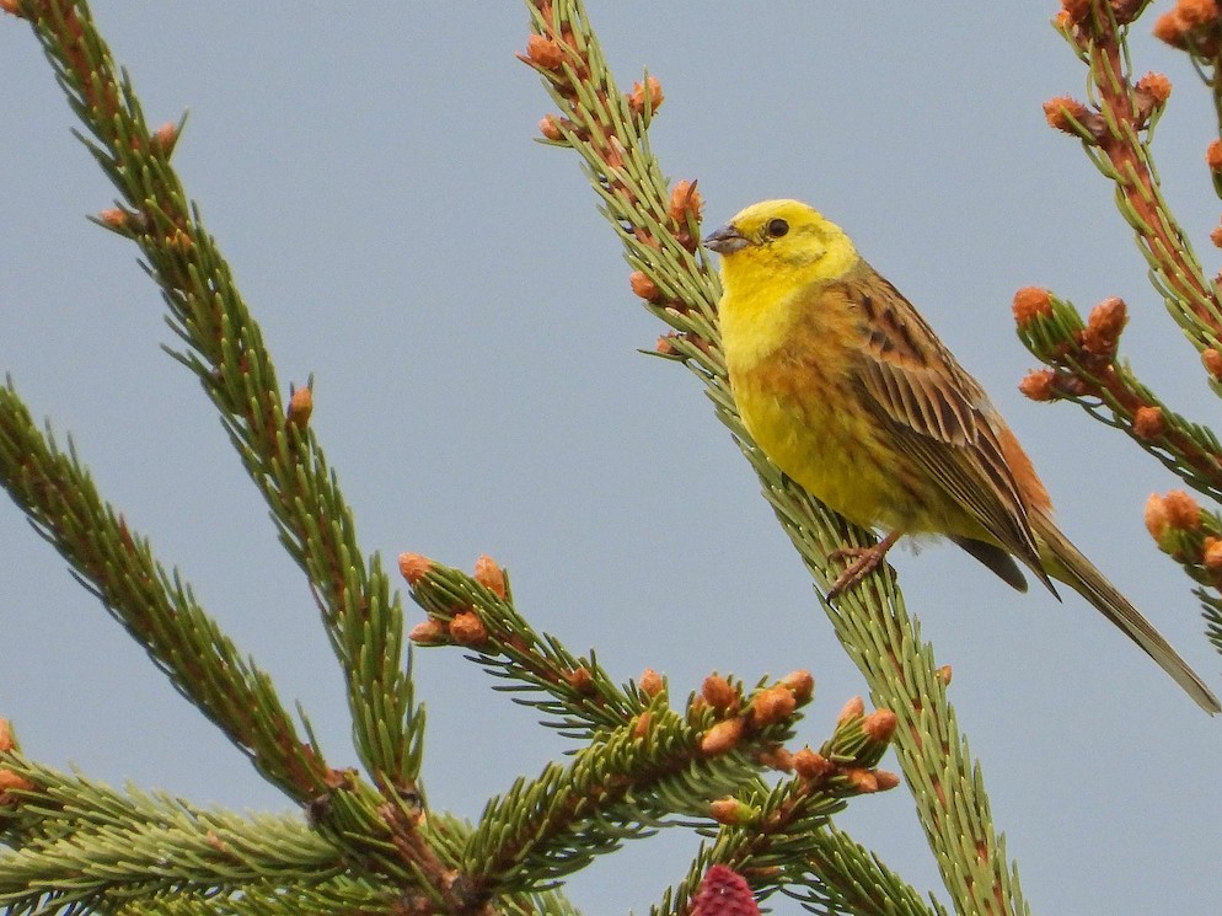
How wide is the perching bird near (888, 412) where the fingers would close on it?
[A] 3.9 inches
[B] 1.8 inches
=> [B] 1.8 inches
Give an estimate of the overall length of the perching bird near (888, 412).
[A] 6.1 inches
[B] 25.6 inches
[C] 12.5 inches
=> [A] 6.1 inches
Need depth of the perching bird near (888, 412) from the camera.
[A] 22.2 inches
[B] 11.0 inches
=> [A] 22.2 inches
